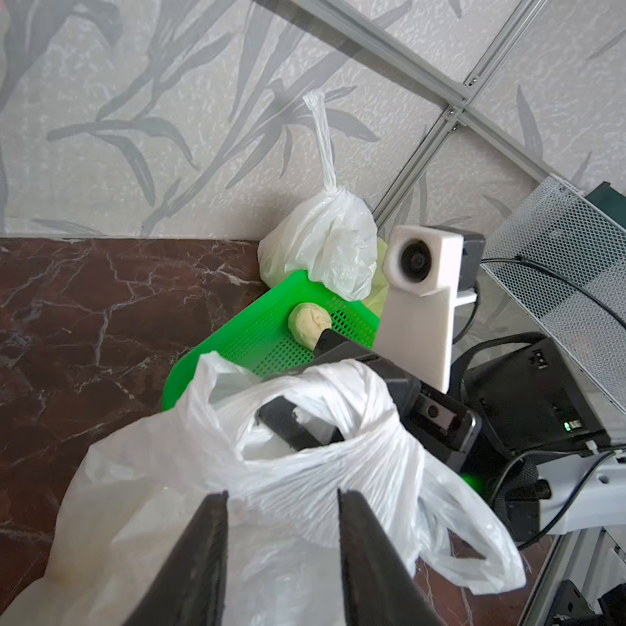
### I need to know whether the green basket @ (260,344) is less than 100 cm from the hand's fingertips. Yes or no?
Yes.

